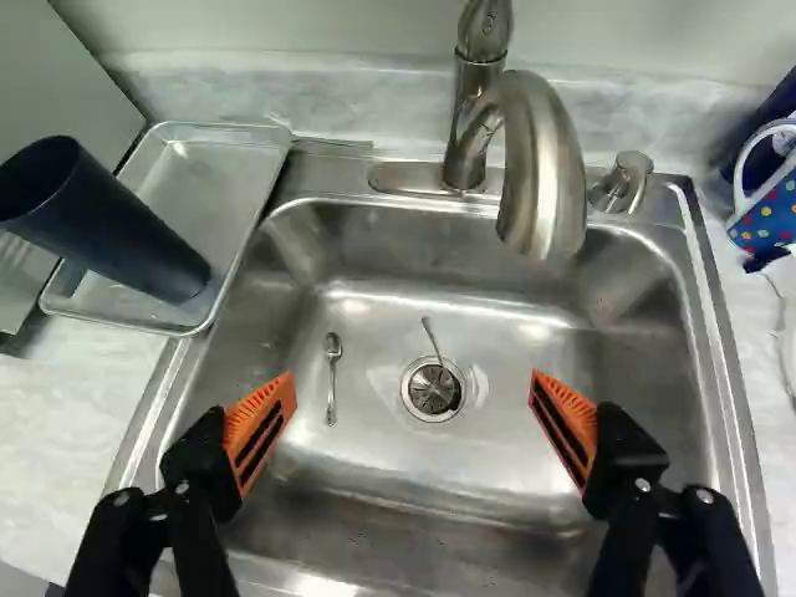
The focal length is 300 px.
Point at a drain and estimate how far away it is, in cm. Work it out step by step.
Location: (432, 391)
Edge pixels: (432, 358), (432, 422)
Size in the image = 422 - 358 = 64 px
True size ≈ 10.8 cm
Depth = focal length * true size / size in the image = 300 * 10.8 / 64 = 50.6 cm
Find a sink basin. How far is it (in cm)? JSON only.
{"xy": [445, 496], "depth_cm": 45.7}
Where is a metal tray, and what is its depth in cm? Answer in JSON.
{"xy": [205, 177], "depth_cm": 44.4}
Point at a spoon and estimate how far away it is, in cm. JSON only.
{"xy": [332, 345], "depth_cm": 54.4}
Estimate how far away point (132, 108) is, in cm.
41.3
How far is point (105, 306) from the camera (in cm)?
36.3
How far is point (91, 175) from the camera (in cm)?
22.6
